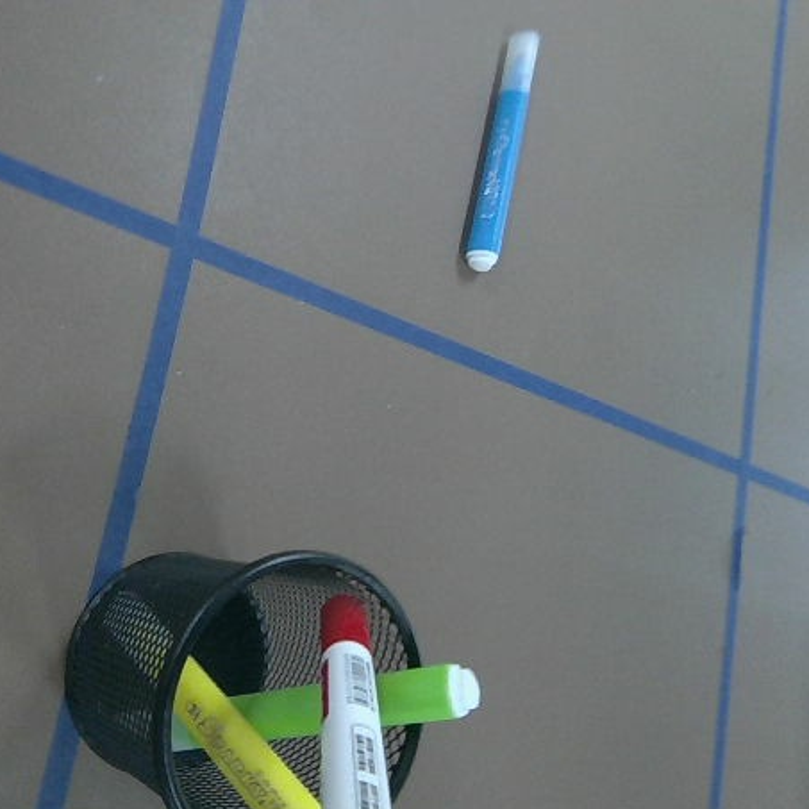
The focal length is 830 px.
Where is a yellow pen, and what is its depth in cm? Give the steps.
Position in the image: (272, 790)
Edges: (220, 769), (260, 736)
Apparent size = √((260 − 220)² + (769 − 736)²) = 52 px
Actual size ≈ 1.4 cm
Depth = focal length × actual size ÷ apparent size = 830 × 1.4 ÷ 52 = 22.3 cm
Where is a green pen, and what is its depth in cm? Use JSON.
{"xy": [422, 695], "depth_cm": 23.0}
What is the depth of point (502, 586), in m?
0.413
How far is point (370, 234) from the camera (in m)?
0.386
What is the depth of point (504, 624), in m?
0.412
